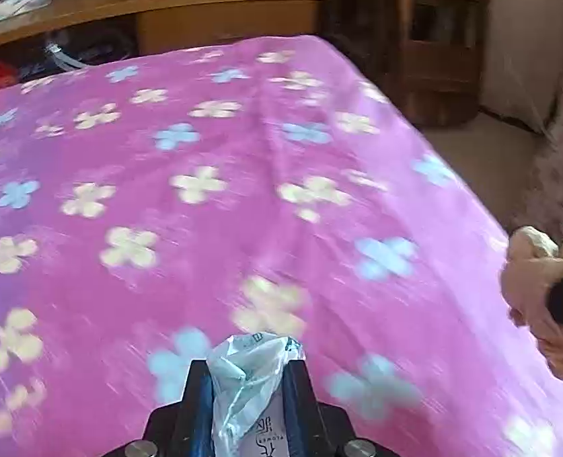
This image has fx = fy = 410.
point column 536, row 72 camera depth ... 122.4 cm
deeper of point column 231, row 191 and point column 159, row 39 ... point column 159, row 39
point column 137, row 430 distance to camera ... 16.5 cm
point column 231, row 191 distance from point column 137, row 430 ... 17.7 cm
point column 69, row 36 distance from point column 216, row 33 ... 48.7 cm
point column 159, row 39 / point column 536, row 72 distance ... 128.4 cm
